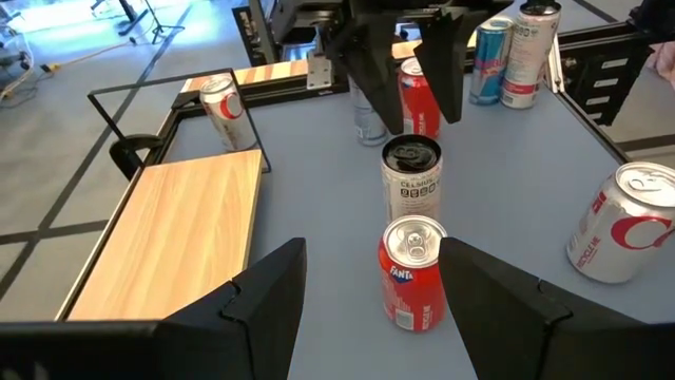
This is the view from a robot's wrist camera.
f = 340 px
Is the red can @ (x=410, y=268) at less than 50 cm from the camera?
yes
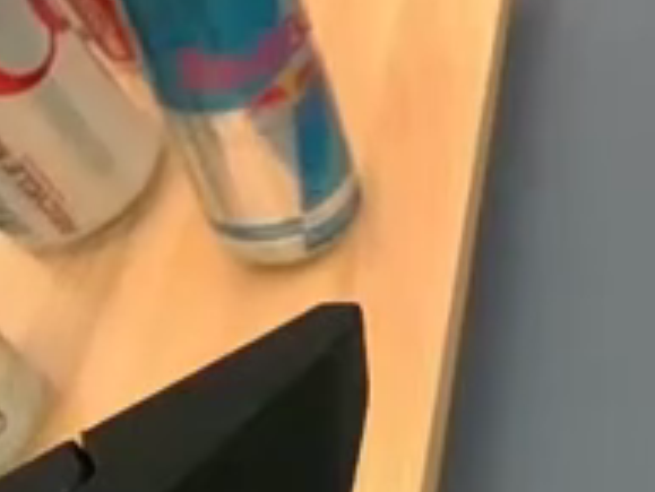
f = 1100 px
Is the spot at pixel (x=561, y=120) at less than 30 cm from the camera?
no
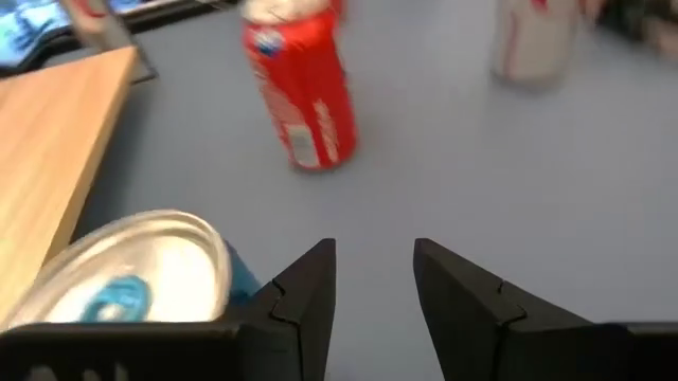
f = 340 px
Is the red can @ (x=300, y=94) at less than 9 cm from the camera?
no
